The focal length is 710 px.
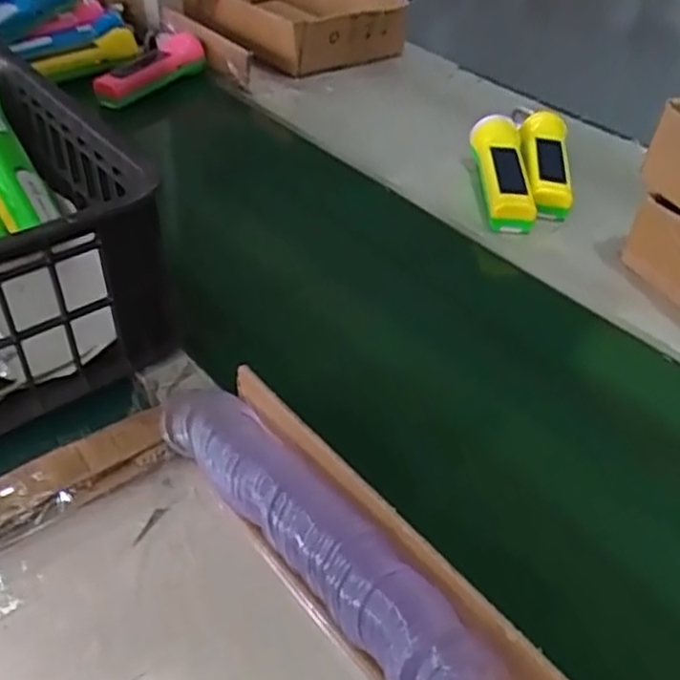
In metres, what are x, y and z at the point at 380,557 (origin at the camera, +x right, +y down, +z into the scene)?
(0.020, 0.108, 0.356)

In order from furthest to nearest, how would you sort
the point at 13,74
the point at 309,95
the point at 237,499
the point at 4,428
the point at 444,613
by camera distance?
the point at 309,95 → the point at 13,74 → the point at 4,428 → the point at 237,499 → the point at 444,613

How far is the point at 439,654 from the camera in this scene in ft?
1.051

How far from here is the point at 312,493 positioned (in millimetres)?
389

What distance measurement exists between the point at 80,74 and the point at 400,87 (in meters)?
0.446

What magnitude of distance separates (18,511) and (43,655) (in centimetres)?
8.0

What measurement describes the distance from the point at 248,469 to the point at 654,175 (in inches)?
17.20

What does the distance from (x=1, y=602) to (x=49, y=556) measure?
0.105 feet

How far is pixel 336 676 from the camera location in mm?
356

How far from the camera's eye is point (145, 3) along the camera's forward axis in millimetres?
1202

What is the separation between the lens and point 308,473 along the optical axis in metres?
0.401

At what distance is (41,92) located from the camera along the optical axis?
0.537m

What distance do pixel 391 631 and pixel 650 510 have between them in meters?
0.355

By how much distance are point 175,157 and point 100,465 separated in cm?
78.6

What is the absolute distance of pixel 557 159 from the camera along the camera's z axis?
773 mm

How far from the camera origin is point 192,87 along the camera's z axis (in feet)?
3.117

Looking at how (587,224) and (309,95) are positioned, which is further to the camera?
(309,95)

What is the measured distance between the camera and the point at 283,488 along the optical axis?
0.395 metres

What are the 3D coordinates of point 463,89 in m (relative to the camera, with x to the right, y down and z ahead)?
(0.186, -0.377, 1.074)

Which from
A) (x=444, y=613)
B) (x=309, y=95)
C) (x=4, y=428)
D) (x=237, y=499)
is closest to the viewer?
(x=444, y=613)

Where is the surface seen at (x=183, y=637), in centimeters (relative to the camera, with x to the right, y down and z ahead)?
(-8.1, 15.4, 37.1)

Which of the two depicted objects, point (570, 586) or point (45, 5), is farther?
point (45, 5)

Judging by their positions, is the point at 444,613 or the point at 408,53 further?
the point at 408,53
